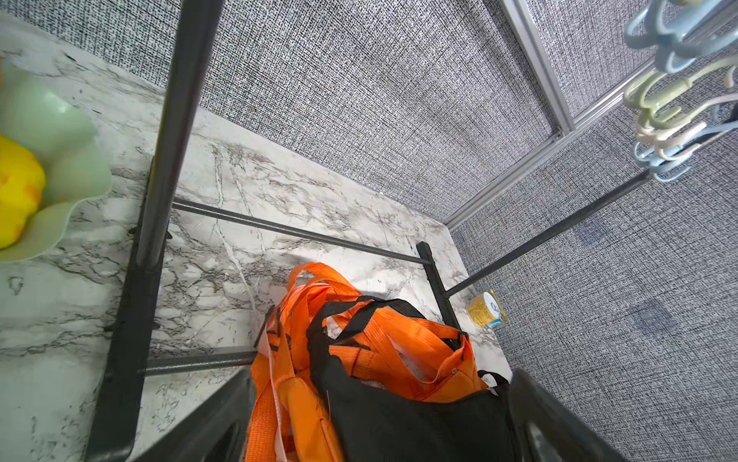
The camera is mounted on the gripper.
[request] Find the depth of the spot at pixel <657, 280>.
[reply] Estimated at 598 millimeters.
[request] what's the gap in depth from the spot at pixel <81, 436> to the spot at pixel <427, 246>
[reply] It's 506 millimeters farther away.
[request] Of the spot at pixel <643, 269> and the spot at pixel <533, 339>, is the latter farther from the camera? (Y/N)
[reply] Y
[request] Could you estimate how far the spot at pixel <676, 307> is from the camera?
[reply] It's roughly 570 millimeters from the lens.
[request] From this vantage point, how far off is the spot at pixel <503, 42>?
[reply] Depth: 546 millimeters.
